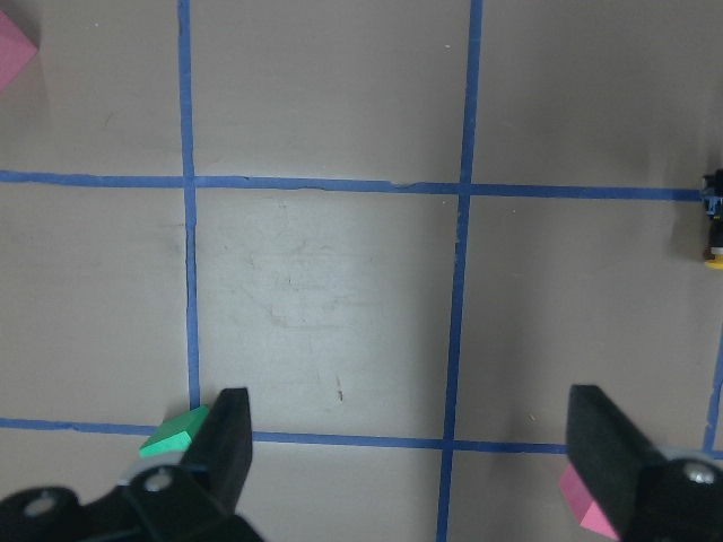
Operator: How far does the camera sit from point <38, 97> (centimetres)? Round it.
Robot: 45 cm
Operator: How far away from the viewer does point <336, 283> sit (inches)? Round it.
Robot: 18 in
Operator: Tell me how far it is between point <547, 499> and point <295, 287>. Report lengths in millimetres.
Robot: 305 mm
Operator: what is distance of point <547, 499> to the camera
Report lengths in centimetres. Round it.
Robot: 48 cm
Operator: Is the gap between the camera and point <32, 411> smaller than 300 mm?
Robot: no
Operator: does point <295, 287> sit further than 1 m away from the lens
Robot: no
